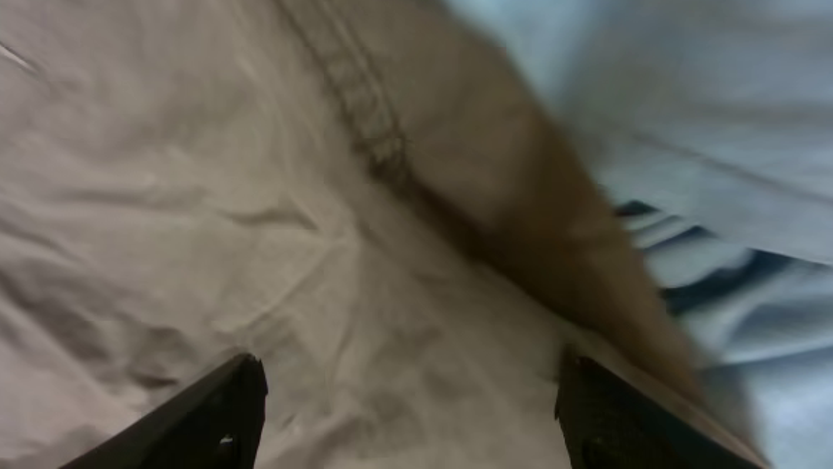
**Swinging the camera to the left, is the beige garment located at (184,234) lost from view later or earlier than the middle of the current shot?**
later

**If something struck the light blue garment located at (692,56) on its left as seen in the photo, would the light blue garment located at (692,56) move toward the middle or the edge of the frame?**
the edge

